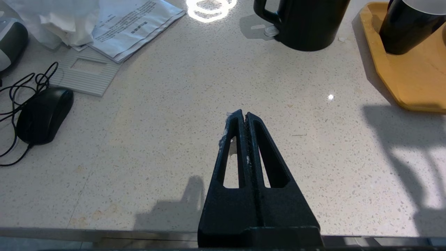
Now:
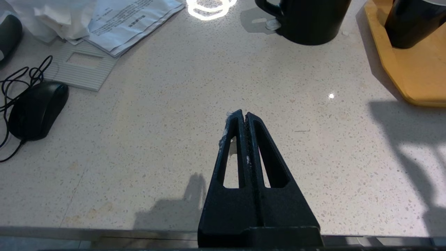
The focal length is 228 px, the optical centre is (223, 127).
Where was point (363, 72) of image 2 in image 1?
[358, 77]
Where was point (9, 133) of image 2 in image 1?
[17, 137]
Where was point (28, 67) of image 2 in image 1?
[34, 73]
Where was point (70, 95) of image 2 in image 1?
[75, 101]
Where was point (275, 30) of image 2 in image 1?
[273, 37]
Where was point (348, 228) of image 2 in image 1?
[343, 228]
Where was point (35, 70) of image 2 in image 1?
[41, 76]
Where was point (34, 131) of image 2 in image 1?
[41, 136]
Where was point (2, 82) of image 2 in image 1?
[10, 88]
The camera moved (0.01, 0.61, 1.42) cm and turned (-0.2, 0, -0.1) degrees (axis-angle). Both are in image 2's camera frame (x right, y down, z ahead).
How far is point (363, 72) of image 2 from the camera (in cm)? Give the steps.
Match in image 1: (358, 77)
Lens distortion: small
With the camera's turn undone = (358, 77) rotated by (0.2, 0, 0.1) degrees = (358, 76)
Parallax in x = 358 - 363 = -5 px, too small to triangulate
Depth: about 43.1 cm
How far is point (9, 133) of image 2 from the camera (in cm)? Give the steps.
Match in image 1: (17, 137)
Lens distortion: small
With the camera's turn undone = (17, 137) rotated by (0.2, 0, 0.1) degrees = (17, 136)
Parallax in x = 17 - 9 = 8 px, too small to triangulate
Depth: about 37.6 cm
